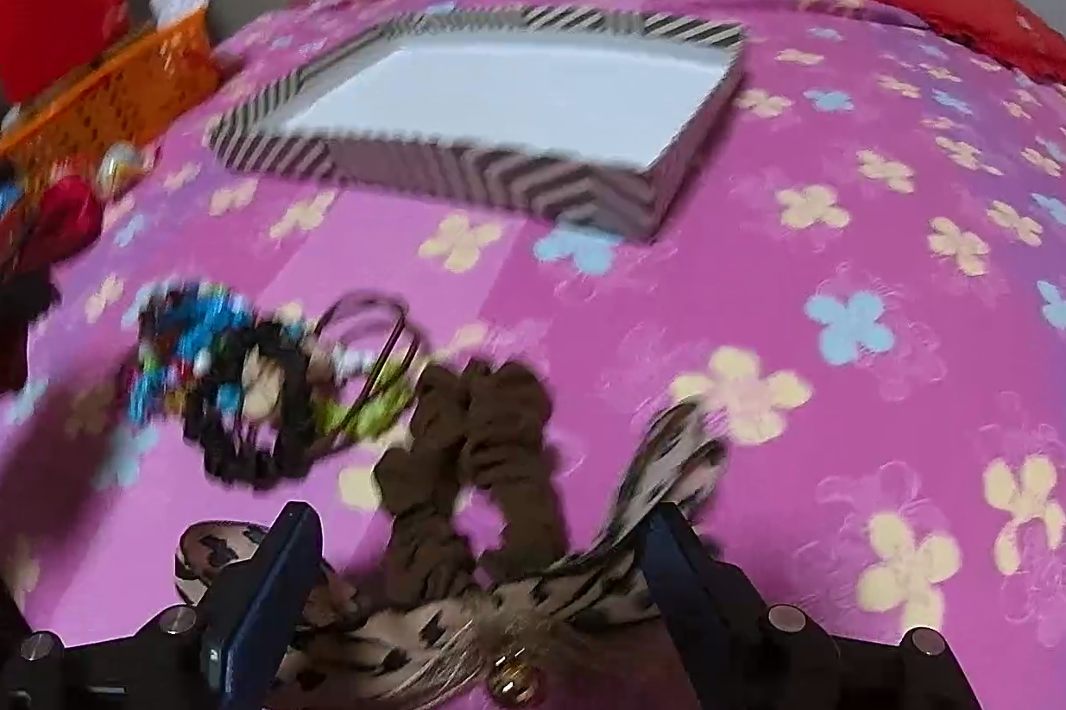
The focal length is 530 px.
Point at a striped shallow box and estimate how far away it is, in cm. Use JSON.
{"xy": [613, 198], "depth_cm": 20.4}
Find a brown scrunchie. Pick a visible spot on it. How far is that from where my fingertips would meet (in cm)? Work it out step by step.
Where the fingertips would meet: pixel (476, 521), depth ≈ 12.9 cm
Brown scrunchie: pixel (474, 424), depth ≈ 15.6 cm
Forward = object depth - fingertip depth = 15.6 - 12.9 = 2.7 cm
Right of the fingertips ≈ 0.0 cm
Down from the fingertips ≈ -2.2 cm
Total distance = √(forward² + right² + down²) = √(2.7² + 0.0² + (-2.2)²) = 3.5 cm
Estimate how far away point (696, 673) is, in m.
0.07
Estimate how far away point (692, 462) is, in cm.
12.6
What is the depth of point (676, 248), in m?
0.20
